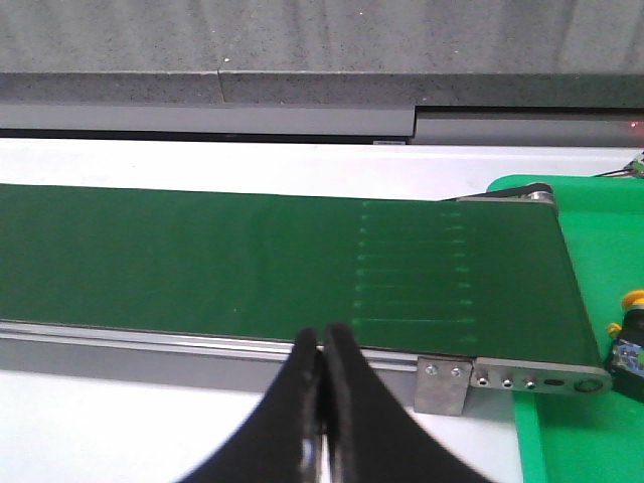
How far is the spot at pixel (321, 386) from where the picture was taken, in centimetres? Answer in JSON.
Answer:
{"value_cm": 8.9}
If you measured from the camera, would the spot at pixel (483, 249) or the spot at pixel (256, 70) be closer? Answer in JSON.
Answer:
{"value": "spot at pixel (483, 249)"}
Please report the distance between the lens and the spot at pixel (449, 446). Give it in centimetres. Answer in JSON.
Answer:
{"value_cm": 34.1}
Is the gap between the camera and the spot at pixel (265, 62) smaller than 30 cm? Answer in JSON.
Answer:
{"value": false}
In the actual world, the spot at pixel (16, 169) is how far from the spot at pixel (256, 70), in centimetres? Answer in JSON.
Answer:
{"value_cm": 30.9}
what depth is the spot at pixel (506, 141) at
Give it in centimetres. Answer in JSON.
Answer:
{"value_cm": 58.4}
Report the point-to-point distance between the spot at pixel (506, 141) and the spot at pixel (265, 62). Give it in centimetres. Answer in JSON.
Answer:
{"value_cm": 29.3}
